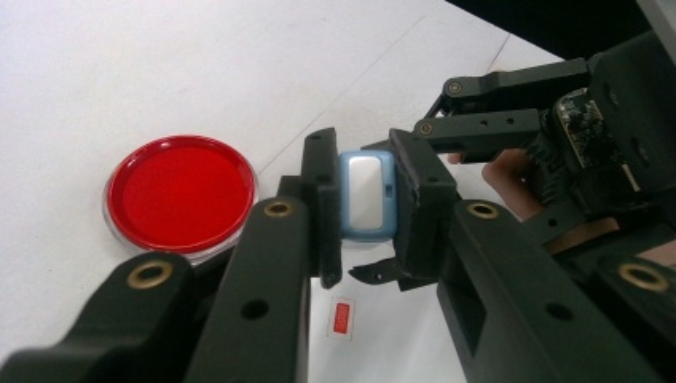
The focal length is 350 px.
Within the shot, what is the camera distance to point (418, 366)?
0.179 metres

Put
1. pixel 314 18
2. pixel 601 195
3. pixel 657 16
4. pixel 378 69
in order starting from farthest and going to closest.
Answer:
pixel 314 18 → pixel 378 69 → pixel 601 195 → pixel 657 16

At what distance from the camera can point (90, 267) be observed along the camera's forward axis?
17.0cm

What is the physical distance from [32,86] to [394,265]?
25.1 centimetres

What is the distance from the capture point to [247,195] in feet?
0.641

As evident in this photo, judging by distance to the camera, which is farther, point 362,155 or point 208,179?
point 208,179

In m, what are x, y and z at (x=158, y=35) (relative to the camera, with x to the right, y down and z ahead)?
(-0.141, -0.123, 0.270)

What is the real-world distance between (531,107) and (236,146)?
0.563ft

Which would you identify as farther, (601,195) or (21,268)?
(21,268)

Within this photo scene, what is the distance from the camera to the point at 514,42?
1.329 ft

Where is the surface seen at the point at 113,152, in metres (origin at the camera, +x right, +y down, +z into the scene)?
(-0.135, -0.024, 0.207)

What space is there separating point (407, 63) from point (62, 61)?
0.273 meters

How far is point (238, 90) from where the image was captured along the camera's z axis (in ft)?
0.846

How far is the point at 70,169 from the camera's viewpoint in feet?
0.639

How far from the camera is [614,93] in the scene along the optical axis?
117 millimetres

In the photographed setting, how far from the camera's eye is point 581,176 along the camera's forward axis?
0.125 m

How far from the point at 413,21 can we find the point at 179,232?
330mm

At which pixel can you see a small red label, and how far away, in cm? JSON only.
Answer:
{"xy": [343, 316], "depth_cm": 18.4}
